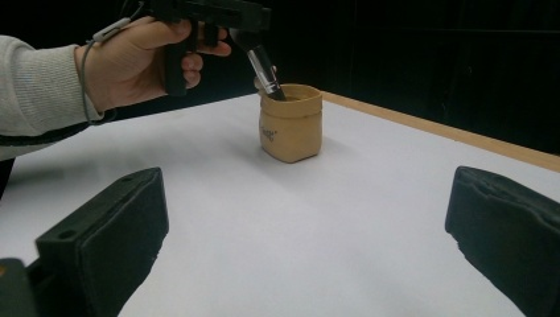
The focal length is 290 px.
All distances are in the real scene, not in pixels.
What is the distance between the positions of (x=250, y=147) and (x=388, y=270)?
0.790 feet

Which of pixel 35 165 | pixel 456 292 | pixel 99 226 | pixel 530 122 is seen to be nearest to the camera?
pixel 99 226

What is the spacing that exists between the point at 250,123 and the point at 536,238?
43.0 centimetres

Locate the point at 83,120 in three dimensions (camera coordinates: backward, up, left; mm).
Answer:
(-314, 41, 215)

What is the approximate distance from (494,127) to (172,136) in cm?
160.6

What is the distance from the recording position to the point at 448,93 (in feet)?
4.47

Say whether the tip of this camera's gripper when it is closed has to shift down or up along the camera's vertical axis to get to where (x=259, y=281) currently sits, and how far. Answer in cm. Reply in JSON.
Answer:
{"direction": "down", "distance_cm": 7.8}

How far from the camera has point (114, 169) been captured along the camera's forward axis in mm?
345

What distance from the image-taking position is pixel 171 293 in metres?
0.19

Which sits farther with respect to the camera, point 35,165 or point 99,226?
point 35,165

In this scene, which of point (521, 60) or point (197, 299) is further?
point (521, 60)

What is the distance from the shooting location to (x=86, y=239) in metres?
0.06

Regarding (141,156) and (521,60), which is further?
(521,60)

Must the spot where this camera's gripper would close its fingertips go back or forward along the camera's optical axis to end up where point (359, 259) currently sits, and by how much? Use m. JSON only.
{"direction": "forward", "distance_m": 0.099}

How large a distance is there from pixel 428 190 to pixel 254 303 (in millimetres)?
206

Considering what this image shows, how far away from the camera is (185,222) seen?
10.00 inches

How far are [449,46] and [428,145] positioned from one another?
1.17 m

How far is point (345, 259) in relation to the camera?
212 mm

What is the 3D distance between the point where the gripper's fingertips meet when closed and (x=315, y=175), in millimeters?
212

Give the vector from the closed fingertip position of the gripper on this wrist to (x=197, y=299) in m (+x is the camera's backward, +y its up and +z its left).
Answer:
(-0.073, -0.085, 0.062)

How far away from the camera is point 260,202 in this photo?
0.28 m

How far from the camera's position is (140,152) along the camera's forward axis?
0.39 meters

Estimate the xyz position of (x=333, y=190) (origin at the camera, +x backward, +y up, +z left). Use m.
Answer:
(-0.293, -0.033, -0.055)

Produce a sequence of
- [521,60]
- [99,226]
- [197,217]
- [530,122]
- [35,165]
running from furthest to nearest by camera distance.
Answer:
[530,122]
[521,60]
[35,165]
[197,217]
[99,226]

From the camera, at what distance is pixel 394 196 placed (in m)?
0.28

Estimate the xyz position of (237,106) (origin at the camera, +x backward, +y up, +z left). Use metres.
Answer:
(-0.558, 0.101, 0.082)

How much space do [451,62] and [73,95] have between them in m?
1.47
